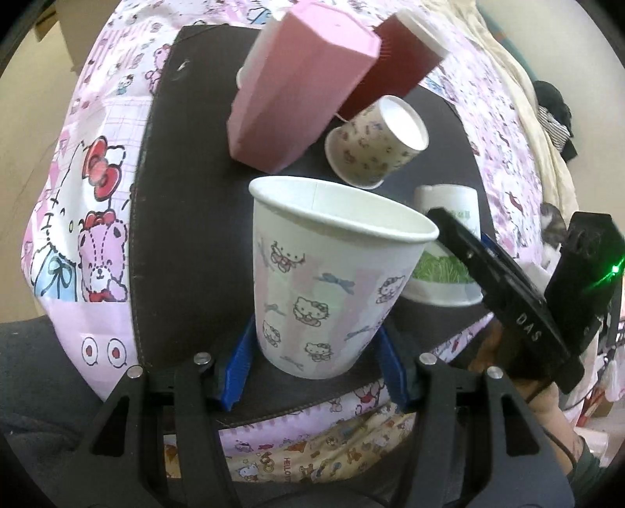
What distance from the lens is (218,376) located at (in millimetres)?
69

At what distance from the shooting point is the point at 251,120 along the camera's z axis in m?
0.12

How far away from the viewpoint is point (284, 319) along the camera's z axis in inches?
3.03

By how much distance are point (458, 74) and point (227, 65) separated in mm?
548

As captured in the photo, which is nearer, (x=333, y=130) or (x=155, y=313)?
(x=155, y=313)

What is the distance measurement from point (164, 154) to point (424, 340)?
0.951 ft

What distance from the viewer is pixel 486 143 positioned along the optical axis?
0.37 m

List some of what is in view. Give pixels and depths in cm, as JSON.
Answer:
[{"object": "kitten-print paper cup", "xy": [332, 274], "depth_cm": 6.4}, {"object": "red cup", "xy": [395, 67], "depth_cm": 14.9}, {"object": "pink box", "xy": [297, 90], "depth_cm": 9.7}, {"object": "dark mat", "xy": [188, 235], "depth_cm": 14.4}, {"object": "small patterned cup", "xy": [375, 145], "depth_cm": 16.3}]

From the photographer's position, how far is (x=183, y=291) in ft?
0.44

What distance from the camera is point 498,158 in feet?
1.26

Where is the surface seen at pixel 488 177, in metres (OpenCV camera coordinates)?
(0.333, -0.139, 0.355)

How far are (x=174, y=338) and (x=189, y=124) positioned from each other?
0.16m

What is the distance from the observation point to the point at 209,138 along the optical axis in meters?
0.16

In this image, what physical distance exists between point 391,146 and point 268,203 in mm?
132

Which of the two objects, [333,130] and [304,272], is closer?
[304,272]

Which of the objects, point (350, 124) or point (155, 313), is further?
point (350, 124)

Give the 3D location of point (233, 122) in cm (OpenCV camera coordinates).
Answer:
(-5.7, -9.0, 14.7)

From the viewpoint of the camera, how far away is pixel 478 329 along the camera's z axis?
29.4cm
